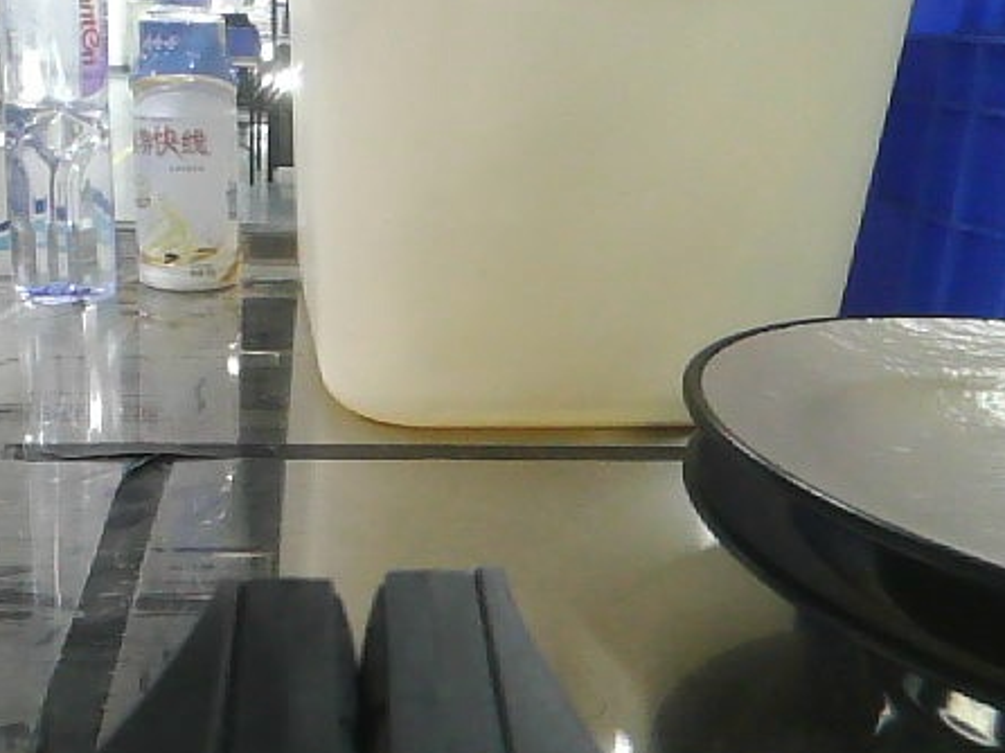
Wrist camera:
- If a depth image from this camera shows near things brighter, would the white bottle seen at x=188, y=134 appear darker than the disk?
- Yes
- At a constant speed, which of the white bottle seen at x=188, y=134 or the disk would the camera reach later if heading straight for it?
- The white bottle
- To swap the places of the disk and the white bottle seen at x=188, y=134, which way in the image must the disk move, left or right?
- Left
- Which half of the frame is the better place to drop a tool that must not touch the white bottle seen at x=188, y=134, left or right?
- Right
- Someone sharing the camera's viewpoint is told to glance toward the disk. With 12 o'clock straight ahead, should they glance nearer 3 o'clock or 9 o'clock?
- 3 o'clock
